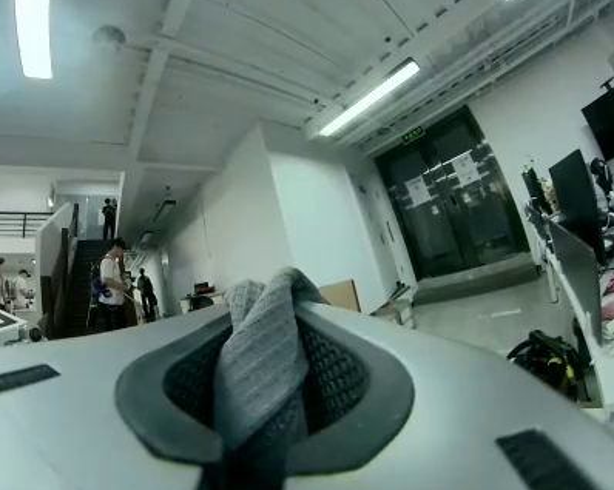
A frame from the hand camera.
I want the one farther from the camera, the spot at 310,184 or the spot at 377,79.
the spot at 310,184
What's the range from the camera to the spot at 185,46?
1.03 meters
How far is the spot at 303,48 from where the picture was taken?
1.61 meters
depth of the spot at 118,134
1.89 meters
